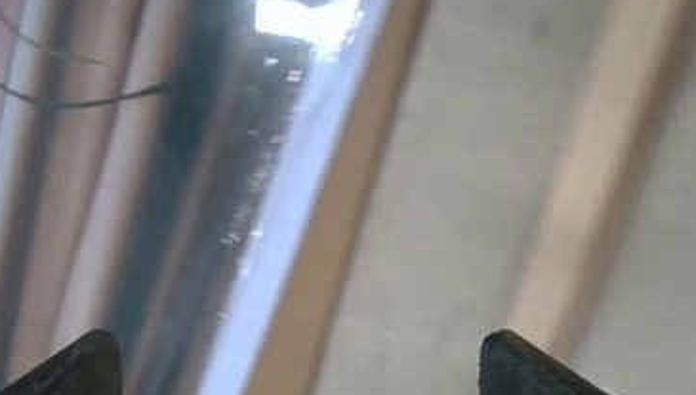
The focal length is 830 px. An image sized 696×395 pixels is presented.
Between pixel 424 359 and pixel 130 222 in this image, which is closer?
pixel 424 359

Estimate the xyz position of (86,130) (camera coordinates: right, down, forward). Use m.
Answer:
(-0.096, -0.024, 0.301)

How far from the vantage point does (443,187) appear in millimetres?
257

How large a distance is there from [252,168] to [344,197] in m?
0.034

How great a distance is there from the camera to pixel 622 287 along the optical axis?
245mm

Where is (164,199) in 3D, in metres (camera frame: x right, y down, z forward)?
(-0.066, 0.001, 0.294)

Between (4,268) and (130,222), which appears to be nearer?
(130,222)

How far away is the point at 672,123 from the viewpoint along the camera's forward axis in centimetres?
23.2

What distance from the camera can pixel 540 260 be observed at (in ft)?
0.824

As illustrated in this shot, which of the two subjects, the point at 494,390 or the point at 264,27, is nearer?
the point at 494,390

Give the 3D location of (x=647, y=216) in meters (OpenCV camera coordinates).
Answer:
(0.084, 0.006, 0.239)

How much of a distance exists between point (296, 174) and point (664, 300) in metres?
0.119

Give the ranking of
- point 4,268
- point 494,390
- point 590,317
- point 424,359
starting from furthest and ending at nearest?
point 4,268
point 424,359
point 590,317
point 494,390

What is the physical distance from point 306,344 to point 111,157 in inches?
3.85

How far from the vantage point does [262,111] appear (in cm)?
27.3

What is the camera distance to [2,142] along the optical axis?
317mm

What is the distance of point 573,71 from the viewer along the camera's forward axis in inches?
9.37

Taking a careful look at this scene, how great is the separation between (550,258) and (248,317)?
0.349ft

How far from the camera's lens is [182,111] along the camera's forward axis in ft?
0.933

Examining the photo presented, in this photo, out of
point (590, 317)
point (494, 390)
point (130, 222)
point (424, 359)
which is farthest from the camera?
point (130, 222)

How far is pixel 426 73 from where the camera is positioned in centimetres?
25.2

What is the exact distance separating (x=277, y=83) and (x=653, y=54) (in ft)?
0.368
